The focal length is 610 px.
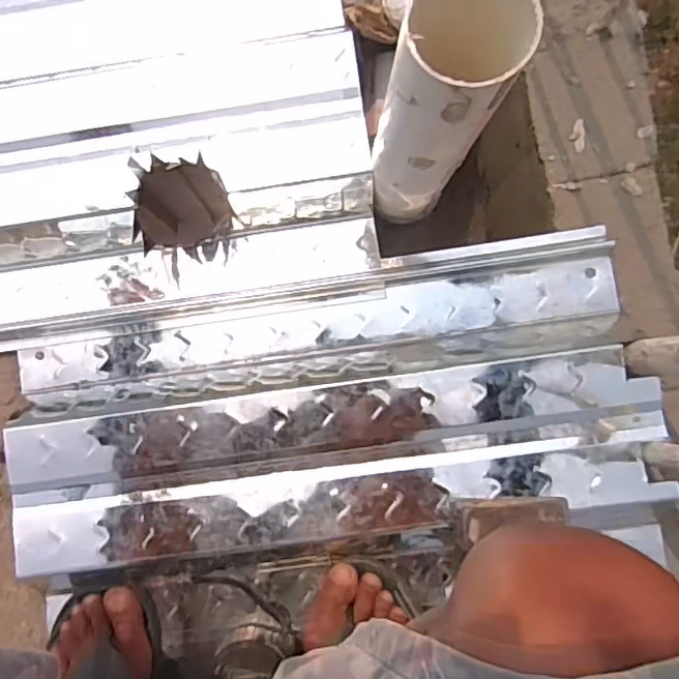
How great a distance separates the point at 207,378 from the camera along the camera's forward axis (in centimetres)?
59.0

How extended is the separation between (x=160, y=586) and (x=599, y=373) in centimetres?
46.4

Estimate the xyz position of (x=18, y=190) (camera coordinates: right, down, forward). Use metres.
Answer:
(-0.314, -0.145, 0.559)

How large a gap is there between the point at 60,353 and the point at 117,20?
0.354 metres

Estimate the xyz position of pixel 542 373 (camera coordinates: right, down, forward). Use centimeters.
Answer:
(17.9, 2.9, 56.4)

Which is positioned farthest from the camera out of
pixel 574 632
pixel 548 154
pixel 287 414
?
pixel 548 154

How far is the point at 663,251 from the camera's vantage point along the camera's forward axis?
61.0 cm

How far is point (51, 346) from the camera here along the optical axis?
1.956ft

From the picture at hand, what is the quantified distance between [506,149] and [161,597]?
23.13 inches

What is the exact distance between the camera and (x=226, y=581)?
1.968 ft

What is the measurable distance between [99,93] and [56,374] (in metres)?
0.284

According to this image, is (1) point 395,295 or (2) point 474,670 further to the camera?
(1) point 395,295

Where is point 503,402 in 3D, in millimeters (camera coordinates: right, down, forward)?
(144, 55, 561)

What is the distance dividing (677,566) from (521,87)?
0.486m

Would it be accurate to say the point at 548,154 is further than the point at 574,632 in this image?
Yes

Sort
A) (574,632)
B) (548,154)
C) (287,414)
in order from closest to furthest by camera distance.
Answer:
(574,632) < (287,414) < (548,154)

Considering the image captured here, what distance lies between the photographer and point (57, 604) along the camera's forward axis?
0.585 m

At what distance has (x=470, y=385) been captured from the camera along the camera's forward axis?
1.837 ft

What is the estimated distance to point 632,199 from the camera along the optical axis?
2.014 feet

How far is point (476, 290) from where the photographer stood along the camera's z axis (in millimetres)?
608

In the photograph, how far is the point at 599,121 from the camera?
61.5 centimetres

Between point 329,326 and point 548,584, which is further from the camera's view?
point 329,326

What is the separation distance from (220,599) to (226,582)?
0.057ft
